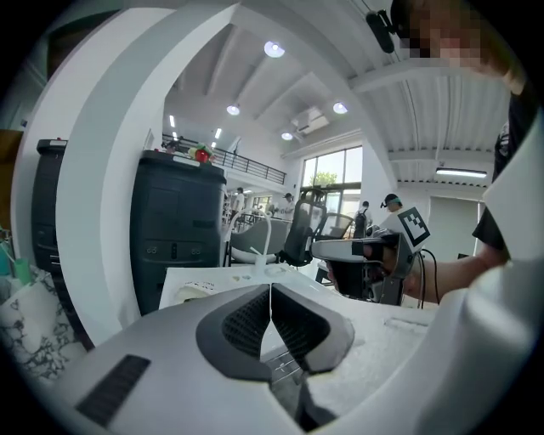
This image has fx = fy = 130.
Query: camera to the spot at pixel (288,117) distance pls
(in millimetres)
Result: around 4998 millimetres
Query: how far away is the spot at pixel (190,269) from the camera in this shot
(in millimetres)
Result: around 526 millimetres
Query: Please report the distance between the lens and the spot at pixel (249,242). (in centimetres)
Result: around 92.2 centimetres
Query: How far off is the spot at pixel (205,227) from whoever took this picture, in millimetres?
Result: around 681 millimetres
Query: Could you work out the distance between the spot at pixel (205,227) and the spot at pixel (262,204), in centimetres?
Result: around 621.1 centimetres
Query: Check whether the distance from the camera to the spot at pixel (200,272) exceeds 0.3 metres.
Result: yes
